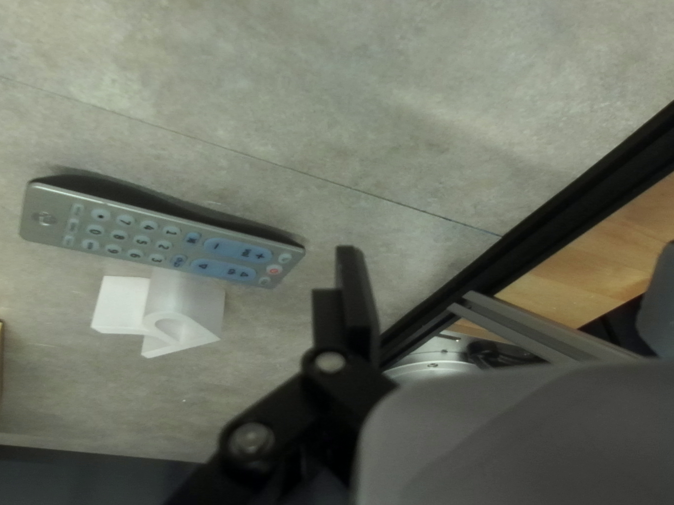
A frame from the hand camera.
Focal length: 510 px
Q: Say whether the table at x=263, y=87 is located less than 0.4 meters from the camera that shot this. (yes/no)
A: Yes.
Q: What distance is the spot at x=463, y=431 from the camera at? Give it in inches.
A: 3.0 inches.
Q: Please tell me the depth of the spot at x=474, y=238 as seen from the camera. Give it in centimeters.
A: 33.5 centimeters.
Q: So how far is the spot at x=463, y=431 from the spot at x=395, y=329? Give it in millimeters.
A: 354 millimeters.
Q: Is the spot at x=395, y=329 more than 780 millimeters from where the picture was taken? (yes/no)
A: No.
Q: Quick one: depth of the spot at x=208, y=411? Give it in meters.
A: 0.581 meters.
